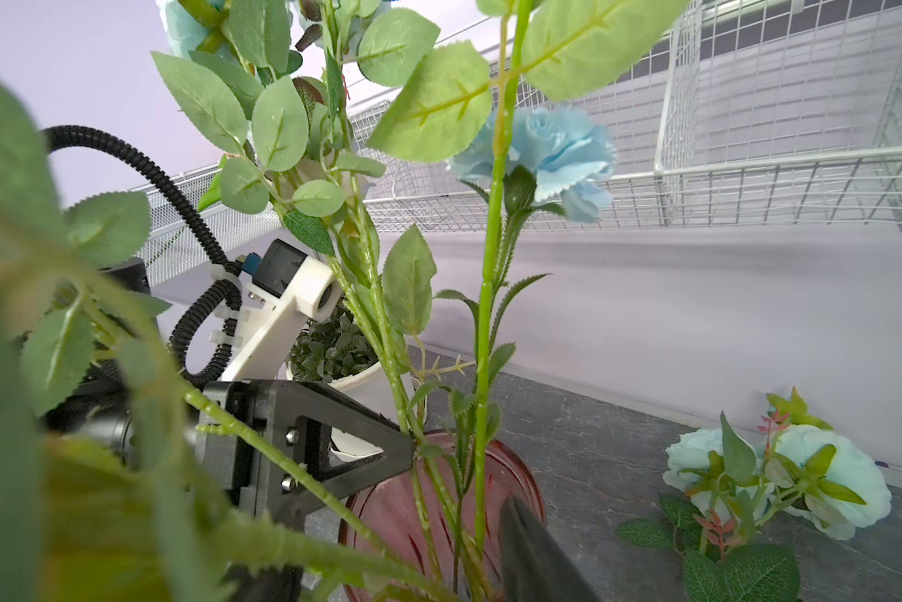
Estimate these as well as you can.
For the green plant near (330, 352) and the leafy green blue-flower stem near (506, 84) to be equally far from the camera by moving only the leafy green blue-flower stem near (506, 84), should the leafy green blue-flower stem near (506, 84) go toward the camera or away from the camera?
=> Away from the camera.
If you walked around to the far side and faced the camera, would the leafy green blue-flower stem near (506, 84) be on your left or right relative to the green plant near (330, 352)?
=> Left.
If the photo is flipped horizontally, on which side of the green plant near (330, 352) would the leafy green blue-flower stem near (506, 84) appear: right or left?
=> Left.
